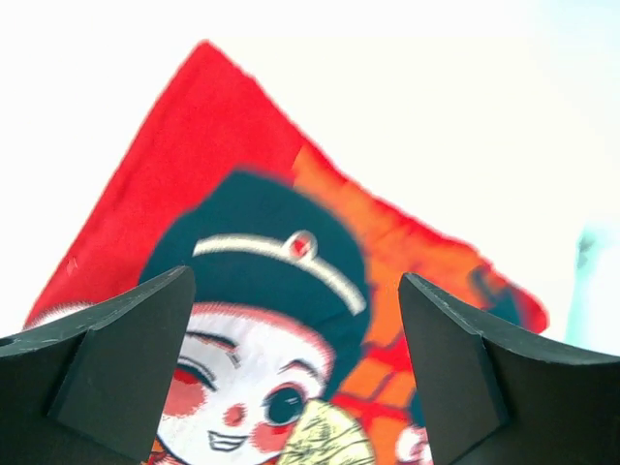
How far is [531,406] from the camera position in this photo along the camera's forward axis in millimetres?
60

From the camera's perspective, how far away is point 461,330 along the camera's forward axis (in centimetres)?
8.6

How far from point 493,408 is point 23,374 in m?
0.084

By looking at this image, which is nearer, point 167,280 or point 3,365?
point 3,365

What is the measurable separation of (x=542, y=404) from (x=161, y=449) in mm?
344

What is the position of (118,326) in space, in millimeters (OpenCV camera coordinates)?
(-47, 23, 93)

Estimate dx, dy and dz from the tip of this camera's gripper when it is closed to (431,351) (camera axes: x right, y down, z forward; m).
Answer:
(0.042, 0.018, -0.040)

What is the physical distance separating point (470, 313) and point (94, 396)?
3.64 inches

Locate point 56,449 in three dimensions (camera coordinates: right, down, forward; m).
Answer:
(-0.050, 0.043, 0.075)

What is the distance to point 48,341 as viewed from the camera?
0.252ft

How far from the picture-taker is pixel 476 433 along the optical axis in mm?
80

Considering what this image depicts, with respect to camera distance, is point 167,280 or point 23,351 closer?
point 23,351

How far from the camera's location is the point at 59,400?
72 mm

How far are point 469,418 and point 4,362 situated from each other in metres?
0.090

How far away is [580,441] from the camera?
0.053 metres

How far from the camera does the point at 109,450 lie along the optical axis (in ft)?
0.297

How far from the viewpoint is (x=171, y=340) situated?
0.424 feet

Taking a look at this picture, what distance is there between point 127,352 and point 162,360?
25 millimetres

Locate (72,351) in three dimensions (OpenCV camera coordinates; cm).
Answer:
(-4.8, 2.4, 7.6)

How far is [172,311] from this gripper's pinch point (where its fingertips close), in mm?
46

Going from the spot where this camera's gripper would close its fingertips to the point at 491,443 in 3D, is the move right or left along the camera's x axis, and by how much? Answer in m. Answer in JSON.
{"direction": "right", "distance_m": 0.043}

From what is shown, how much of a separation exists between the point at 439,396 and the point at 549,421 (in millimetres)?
50

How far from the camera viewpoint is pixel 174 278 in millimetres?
132
